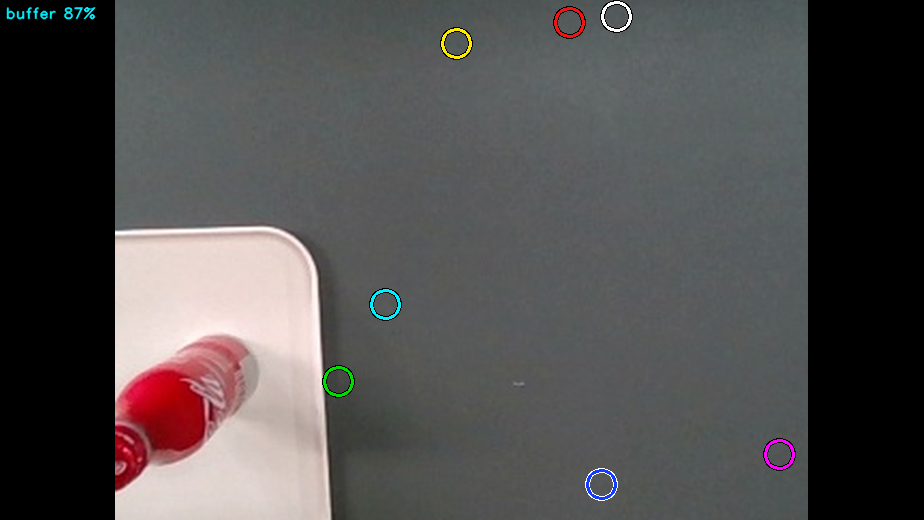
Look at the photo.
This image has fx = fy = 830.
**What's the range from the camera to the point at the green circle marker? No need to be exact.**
552 millimetres.

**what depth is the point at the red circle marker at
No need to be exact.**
539 millimetres.

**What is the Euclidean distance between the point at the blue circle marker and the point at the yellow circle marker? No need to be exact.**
311 millimetres.

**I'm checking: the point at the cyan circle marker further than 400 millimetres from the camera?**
Yep.

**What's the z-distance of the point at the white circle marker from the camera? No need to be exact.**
540 millimetres.

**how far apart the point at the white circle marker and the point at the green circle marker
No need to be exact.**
300 millimetres.

